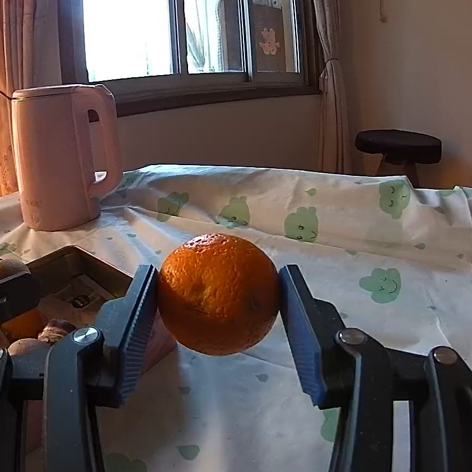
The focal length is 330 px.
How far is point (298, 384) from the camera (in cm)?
19.1
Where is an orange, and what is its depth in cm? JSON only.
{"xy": [219, 287], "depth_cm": 10.2}
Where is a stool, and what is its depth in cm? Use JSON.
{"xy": [403, 148], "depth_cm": 173.3}
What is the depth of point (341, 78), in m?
2.183
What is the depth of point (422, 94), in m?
1.993
